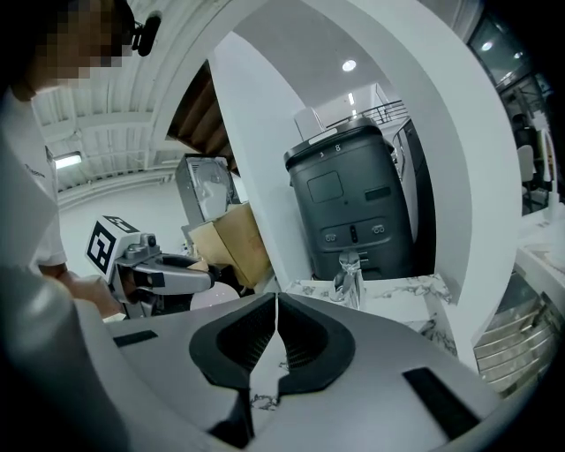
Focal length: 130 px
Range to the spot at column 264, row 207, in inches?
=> About 30.1 in
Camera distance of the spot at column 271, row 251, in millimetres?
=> About 822 mm
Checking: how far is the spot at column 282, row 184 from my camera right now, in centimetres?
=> About 95.5 cm
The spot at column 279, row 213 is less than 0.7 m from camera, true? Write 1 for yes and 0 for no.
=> 0
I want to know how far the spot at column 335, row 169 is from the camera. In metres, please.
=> About 0.569 m
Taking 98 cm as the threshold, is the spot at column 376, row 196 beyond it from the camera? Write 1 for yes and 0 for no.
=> 0
